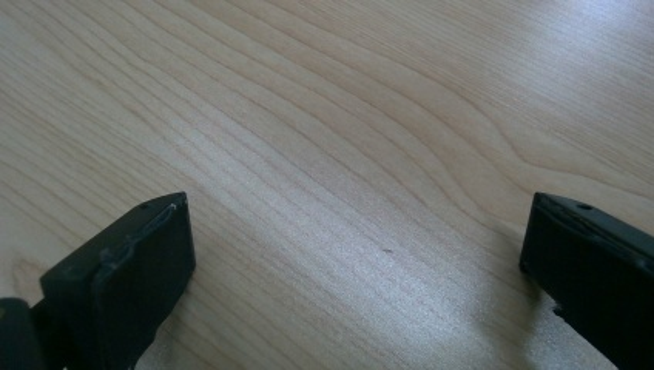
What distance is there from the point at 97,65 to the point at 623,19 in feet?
0.723

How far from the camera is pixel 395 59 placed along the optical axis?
0.134 metres

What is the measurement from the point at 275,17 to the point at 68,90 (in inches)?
3.40

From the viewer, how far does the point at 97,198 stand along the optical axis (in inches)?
4.24

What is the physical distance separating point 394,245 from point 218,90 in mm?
86

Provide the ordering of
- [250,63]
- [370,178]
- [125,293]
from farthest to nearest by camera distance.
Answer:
[250,63]
[370,178]
[125,293]

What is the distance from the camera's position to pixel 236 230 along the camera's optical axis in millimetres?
103

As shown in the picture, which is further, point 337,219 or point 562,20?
point 562,20

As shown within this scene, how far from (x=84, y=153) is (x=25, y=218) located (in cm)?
2.6

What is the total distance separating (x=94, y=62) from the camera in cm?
13.4

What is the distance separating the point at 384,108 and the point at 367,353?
0.266 ft

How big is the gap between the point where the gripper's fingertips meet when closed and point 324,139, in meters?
0.025

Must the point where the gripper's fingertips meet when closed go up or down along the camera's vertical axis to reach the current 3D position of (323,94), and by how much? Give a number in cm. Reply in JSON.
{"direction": "up", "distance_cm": 4.0}

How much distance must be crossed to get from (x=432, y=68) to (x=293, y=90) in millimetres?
55

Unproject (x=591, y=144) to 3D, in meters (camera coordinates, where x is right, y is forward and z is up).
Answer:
(0.092, 0.116, 0.014)

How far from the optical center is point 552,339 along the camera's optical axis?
0.089 meters

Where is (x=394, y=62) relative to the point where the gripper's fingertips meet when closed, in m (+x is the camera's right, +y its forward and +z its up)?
(0.018, 0.021, 0.055)

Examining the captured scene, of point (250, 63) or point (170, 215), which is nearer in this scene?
point (170, 215)

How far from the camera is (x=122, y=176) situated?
0.111 m

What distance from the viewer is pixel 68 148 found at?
116mm

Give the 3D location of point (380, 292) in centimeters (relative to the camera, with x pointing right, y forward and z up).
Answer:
(1.5, 9.5, -3.1)

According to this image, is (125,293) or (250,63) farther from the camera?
(250,63)

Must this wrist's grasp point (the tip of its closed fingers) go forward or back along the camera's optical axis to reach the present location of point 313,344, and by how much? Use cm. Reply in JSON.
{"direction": "back", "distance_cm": 2.3}

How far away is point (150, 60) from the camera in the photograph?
0.134m

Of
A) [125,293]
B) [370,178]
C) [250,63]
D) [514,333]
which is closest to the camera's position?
[125,293]

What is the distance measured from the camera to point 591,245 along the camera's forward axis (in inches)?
2.51

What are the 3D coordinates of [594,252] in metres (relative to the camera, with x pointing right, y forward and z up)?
(0.051, 0.063, -0.013)
